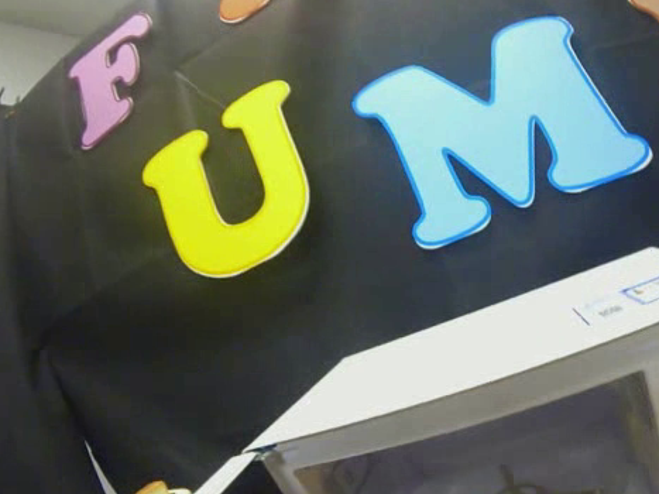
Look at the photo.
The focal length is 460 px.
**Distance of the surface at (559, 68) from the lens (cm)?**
around 55.6 cm

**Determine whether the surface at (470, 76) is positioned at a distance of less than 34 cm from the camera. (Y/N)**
N

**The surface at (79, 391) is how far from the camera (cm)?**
around 81.0 cm

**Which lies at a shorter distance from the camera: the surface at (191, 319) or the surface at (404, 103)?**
the surface at (404, 103)

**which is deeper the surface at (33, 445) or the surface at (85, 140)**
the surface at (85, 140)

